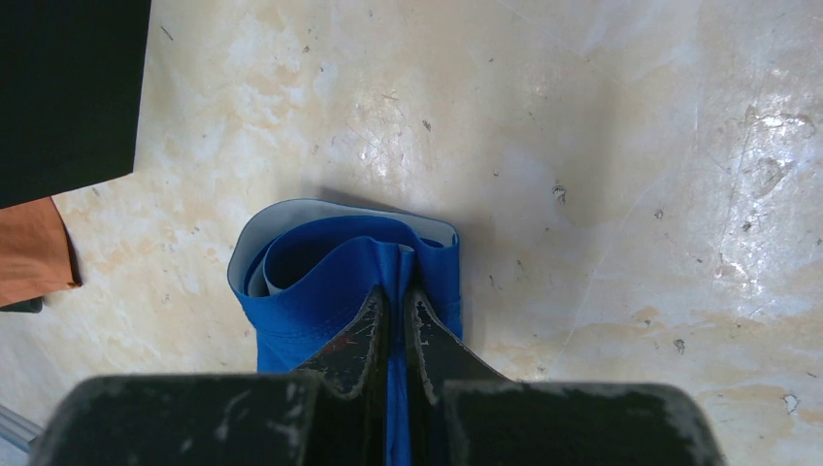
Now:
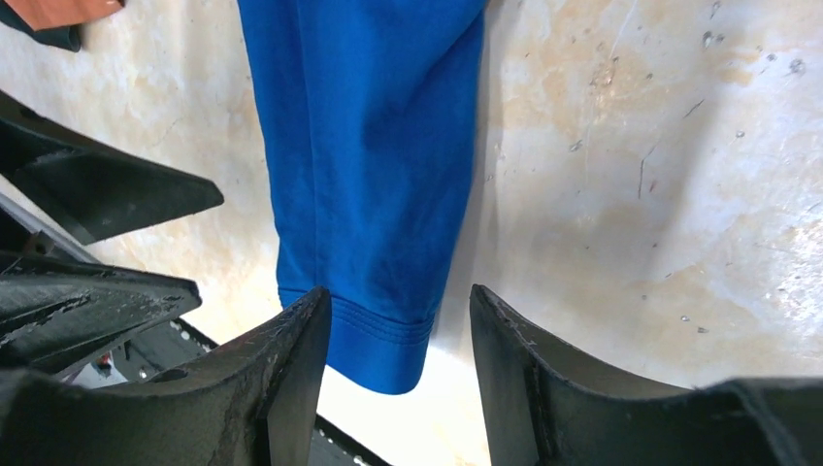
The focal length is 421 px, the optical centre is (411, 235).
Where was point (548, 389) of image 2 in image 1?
on the gripper
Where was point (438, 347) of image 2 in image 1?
out of view
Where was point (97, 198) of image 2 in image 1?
out of view
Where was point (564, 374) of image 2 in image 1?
on the gripper
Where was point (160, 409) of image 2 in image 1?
on the gripper
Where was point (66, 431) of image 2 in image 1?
on the gripper
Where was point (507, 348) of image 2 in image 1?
on the gripper
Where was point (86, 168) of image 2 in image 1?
out of view
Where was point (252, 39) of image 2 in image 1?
hidden
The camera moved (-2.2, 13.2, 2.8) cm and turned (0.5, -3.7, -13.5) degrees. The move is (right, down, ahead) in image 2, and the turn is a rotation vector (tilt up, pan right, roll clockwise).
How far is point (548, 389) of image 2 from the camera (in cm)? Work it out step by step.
Match in image 1: it moves with the camera, so can't triangulate
Depth ≈ 6.8 cm
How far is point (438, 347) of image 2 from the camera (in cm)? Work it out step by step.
Match in image 1: out of view, so can't triangulate
Depth ≈ 19.1 cm
